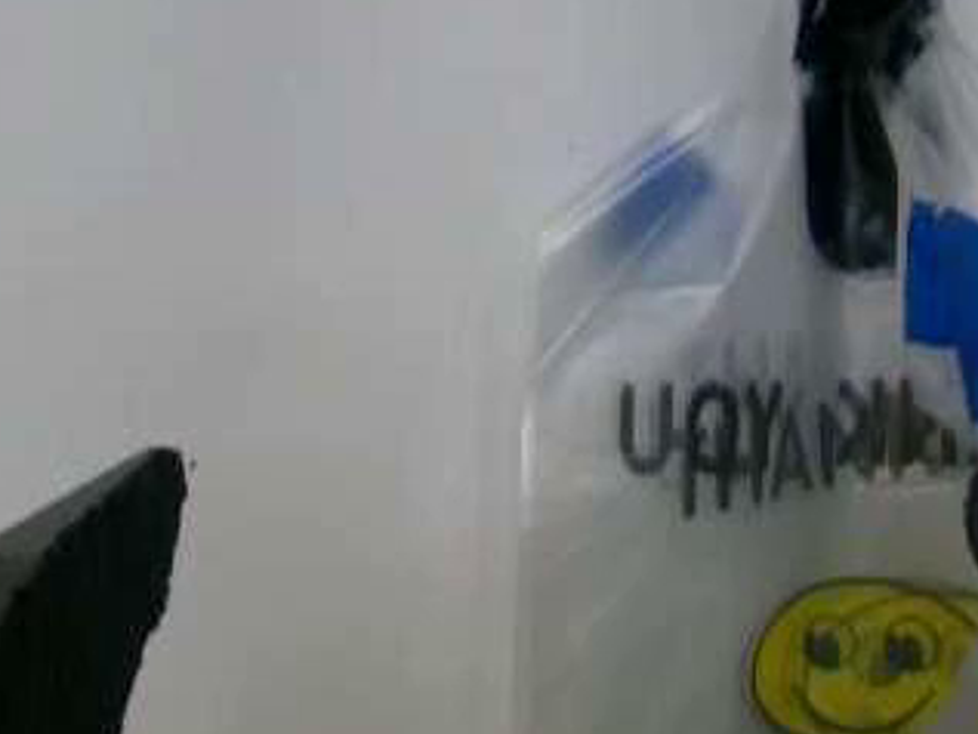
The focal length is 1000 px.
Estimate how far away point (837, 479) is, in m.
0.45
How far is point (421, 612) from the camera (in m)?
0.46
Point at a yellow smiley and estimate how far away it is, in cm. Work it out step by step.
Position in the image: (859, 661)
Edges: (758, 643), (954, 682)
Apparent span = sqrt((954 - 758)**2 + (682 - 643)**2) = 200 px
Actual span ~ 8.6 cm
Depth = focal length * actual span / apparent span = 1000 * 8.6 / 200 = 43.0 cm
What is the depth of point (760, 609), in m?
0.45
